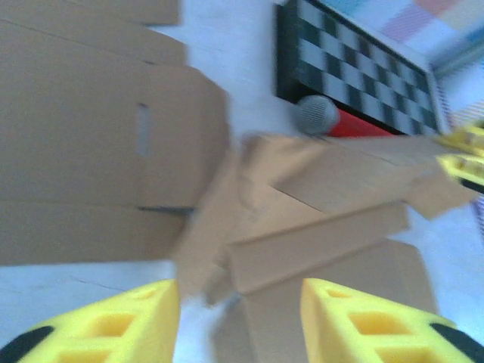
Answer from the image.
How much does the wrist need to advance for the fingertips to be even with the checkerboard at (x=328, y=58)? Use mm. 398 mm.
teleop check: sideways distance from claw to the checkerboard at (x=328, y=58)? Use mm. 133 mm right.
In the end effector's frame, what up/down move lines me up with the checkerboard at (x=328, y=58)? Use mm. 46 mm up.
